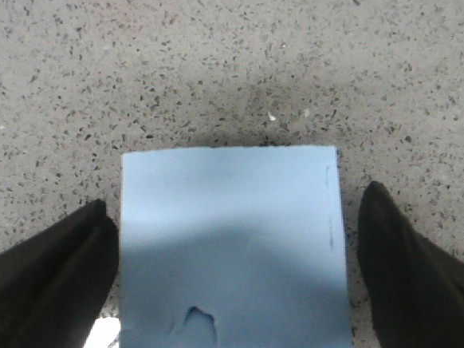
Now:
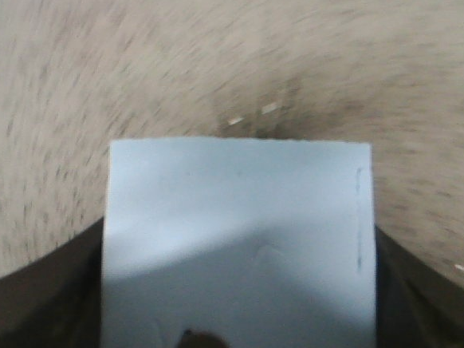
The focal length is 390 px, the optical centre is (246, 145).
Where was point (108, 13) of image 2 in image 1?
out of view
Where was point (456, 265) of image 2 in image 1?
out of view
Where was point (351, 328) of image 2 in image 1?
moved
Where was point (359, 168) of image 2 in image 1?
moved
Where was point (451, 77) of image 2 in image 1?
out of view
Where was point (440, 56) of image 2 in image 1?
out of view
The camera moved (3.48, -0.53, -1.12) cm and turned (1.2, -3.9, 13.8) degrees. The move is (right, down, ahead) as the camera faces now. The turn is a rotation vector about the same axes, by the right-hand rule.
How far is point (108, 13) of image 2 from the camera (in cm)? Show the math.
In image 1: out of view, so can't triangulate
Depth by eye ≈ 19.7 cm
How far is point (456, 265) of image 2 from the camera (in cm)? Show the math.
In image 1: out of view, so can't triangulate
Depth by eye ≈ 16.2 cm
